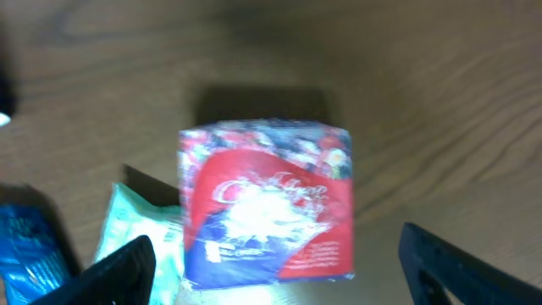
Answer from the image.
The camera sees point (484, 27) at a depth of 0.273 m.
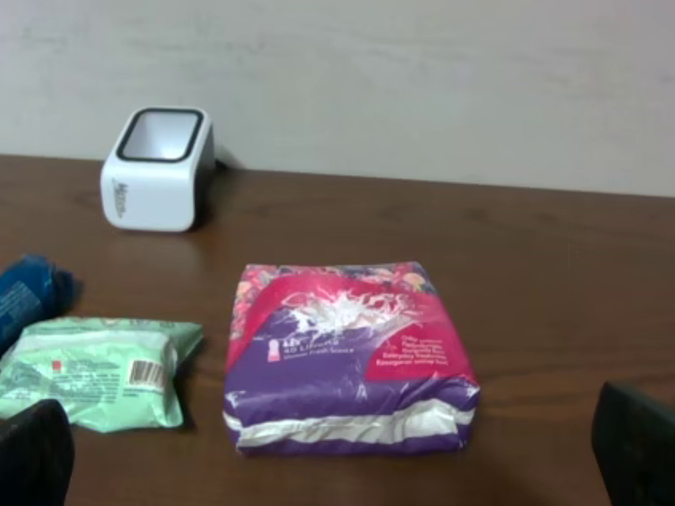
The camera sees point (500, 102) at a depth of 0.575 m.
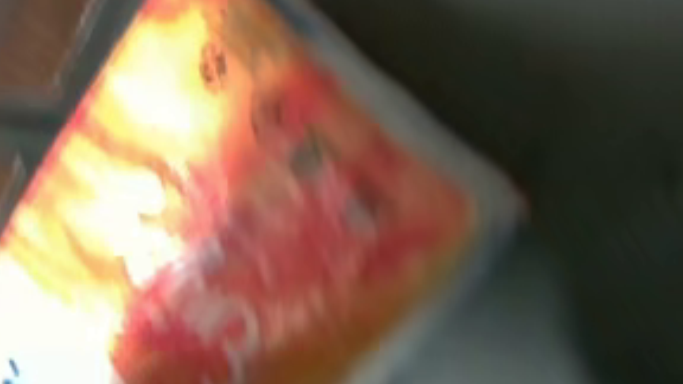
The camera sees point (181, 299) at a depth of 0.096 m.
